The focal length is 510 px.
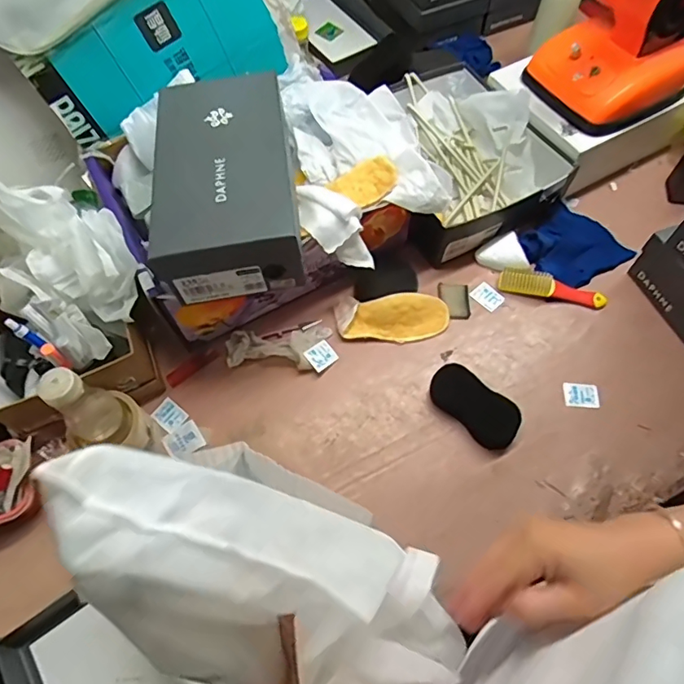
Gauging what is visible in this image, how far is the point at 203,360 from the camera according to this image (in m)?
0.771

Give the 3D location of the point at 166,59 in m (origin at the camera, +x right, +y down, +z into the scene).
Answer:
(-0.248, -0.400, 0.724)

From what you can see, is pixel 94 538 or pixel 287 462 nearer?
pixel 94 538

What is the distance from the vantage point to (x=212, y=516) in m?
0.296

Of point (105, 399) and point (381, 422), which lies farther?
point (381, 422)

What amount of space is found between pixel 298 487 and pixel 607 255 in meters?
0.616

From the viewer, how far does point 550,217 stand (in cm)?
84.3

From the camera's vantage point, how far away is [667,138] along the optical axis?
0.908 m

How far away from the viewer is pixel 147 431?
65.5cm

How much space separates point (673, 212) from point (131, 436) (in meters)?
0.943

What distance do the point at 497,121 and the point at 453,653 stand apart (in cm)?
77.3

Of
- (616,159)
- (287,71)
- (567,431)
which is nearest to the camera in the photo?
(567,431)

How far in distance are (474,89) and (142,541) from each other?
0.888 m

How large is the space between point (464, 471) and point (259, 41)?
69.0 centimetres

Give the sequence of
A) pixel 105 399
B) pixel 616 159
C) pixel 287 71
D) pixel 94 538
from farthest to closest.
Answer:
pixel 616 159 → pixel 287 71 → pixel 105 399 → pixel 94 538

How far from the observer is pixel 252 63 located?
0.779m

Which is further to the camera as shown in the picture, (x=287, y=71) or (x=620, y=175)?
(x=620, y=175)

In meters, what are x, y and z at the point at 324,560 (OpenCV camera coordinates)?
(-0.011, 0.135, 0.316)

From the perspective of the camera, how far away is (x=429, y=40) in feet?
3.433

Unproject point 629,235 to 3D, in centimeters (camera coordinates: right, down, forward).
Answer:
(51.5, -19.1, 91.7)

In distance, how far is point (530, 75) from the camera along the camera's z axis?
833mm

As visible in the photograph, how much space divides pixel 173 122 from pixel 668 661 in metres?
0.697

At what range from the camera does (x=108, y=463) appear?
28.2 cm
